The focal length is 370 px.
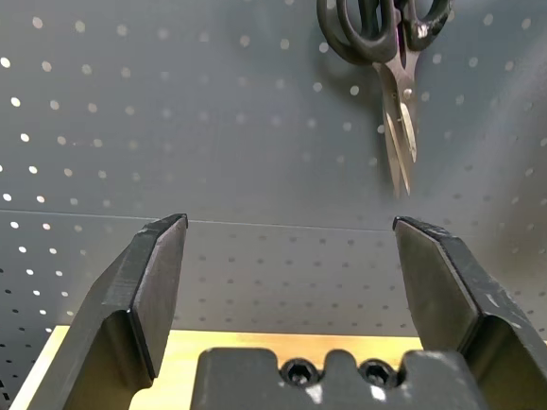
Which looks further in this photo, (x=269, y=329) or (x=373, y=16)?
(x=269, y=329)

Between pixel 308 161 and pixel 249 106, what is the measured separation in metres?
0.057

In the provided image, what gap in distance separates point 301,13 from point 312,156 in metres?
0.092

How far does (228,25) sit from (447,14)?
120 mm

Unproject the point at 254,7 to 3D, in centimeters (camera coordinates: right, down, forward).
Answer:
(-1.1, -11.5, 21.6)

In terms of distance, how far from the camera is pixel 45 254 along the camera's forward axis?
11.63 inches

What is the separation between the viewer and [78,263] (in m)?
0.302

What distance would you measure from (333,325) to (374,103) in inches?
8.39

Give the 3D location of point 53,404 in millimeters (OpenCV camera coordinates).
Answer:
(-37, 33, 60)

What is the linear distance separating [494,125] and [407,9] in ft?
0.396

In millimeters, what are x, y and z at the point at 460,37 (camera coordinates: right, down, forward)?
(115, -104, 232)

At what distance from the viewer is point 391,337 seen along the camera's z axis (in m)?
0.370

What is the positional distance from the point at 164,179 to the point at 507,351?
0.777 feet

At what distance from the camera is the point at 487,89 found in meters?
0.250

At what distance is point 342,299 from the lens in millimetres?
342

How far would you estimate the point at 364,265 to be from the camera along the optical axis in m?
0.322

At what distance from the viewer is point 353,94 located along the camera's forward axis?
0.246 meters

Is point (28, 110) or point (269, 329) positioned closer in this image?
point (28, 110)

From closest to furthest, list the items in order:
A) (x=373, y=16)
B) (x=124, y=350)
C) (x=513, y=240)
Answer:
(x=124, y=350)
(x=373, y=16)
(x=513, y=240)

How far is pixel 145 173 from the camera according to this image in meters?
0.265

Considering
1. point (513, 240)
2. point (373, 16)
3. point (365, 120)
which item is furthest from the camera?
point (513, 240)

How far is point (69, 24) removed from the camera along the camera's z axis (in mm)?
214

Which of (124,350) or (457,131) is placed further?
(457,131)
